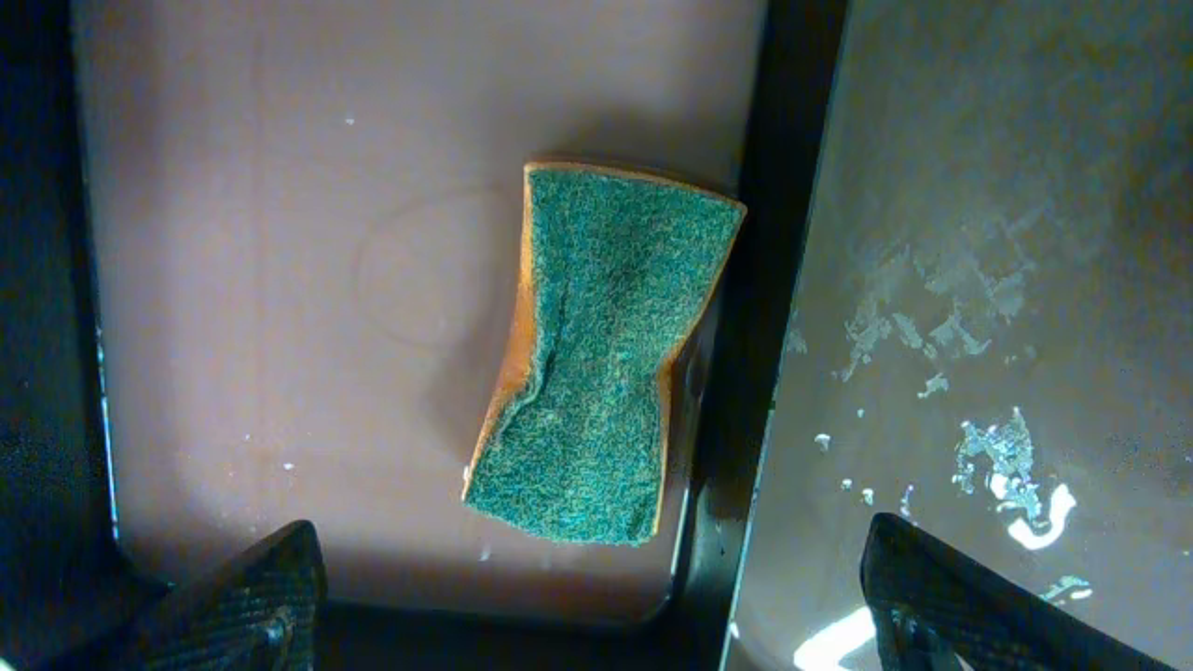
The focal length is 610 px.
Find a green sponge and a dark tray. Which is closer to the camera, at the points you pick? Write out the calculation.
Green sponge: pixel (627, 233), depth ≈ 13.9 cm
Dark tray: pixel (71, 589), depth ≈ 16.9 cm
Compare the depths: 13.9 < 16.9
Closer: green sponge
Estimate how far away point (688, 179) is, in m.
0.162
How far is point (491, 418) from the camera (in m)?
0.153
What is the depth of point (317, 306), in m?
0.171
